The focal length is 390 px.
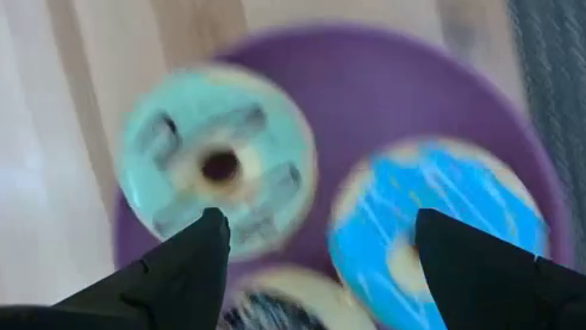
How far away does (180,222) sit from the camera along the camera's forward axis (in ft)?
0.51

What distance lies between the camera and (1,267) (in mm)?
226

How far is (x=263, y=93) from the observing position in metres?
0.14

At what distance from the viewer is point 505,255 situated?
76 mm

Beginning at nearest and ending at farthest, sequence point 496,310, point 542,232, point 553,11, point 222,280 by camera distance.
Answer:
point 496,310
point 222,280
point 542,232
point 553,11

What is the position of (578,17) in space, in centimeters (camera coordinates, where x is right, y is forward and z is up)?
(12.1, 16.2, 6.2)

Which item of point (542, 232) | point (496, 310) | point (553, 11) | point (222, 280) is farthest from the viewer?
point (553, 11)

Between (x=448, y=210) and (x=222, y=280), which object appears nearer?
(x=222, y=280)

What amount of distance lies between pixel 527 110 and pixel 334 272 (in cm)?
11.3

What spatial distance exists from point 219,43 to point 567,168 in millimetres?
169

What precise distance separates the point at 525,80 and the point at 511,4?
0.03m

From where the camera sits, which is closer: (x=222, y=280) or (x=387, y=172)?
(x=222, y=280)

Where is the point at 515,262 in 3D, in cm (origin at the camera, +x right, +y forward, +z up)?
(4.2, 7.3, -1.8)

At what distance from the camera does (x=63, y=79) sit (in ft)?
0.68

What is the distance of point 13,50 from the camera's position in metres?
0.21

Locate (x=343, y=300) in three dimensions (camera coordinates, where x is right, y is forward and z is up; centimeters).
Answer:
(1.9, 14.9, -5.2)

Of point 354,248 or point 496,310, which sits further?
point 354,248

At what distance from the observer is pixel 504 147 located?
0.16 meters

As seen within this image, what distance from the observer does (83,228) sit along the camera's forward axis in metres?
0.21

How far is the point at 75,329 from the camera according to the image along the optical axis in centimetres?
4.1

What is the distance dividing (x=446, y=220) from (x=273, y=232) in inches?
2.98

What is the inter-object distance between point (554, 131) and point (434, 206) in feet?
0.23

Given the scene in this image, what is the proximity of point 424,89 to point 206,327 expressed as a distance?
5.18 inches
